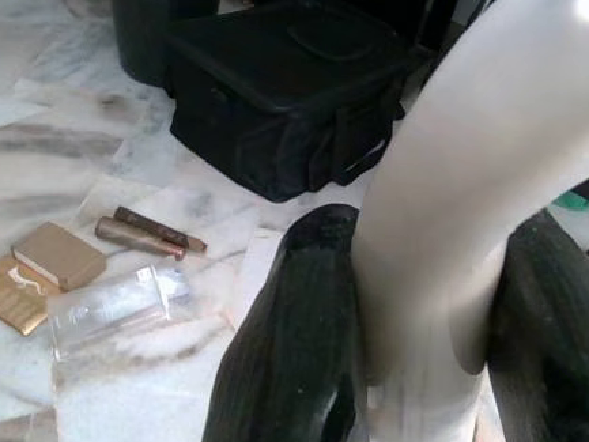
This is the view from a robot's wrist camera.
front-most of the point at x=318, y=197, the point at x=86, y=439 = point at x=86, y=439
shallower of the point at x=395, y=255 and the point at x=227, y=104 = point at x=395, y=255
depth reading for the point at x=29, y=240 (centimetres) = 91.0
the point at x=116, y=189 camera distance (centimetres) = 106.4
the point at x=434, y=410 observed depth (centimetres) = 8.5
